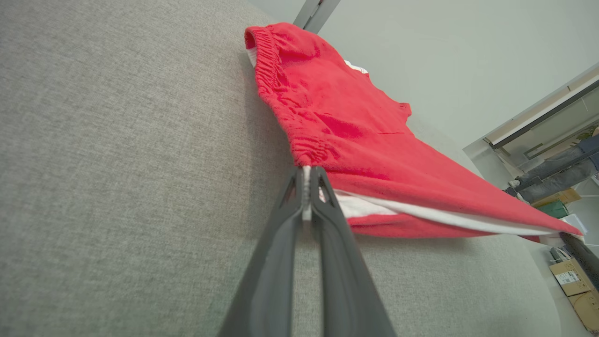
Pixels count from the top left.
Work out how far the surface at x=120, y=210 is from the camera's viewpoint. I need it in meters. About 0.11 meters.
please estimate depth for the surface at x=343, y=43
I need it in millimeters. About 686 millimeters.
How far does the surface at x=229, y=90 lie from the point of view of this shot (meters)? It's about 0.18 meters away.
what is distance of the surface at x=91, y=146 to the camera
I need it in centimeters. About 11 centimeters.
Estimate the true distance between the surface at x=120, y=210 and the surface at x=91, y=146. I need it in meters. It's about 0.04 meters.
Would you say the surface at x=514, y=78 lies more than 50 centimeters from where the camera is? Yep.
